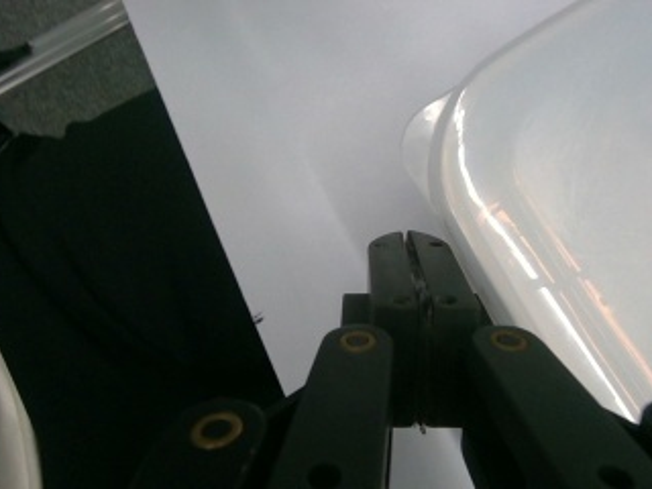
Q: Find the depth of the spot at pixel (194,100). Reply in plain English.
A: 18.3 cm.
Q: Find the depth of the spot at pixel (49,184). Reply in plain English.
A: 28.4 cm.
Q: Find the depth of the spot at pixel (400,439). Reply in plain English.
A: 13.5 cm.
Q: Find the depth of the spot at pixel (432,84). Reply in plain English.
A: 16.1 cm.
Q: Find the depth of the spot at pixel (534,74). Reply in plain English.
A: 15.0 cm.
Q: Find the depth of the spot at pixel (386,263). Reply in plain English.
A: 9.5 cm.
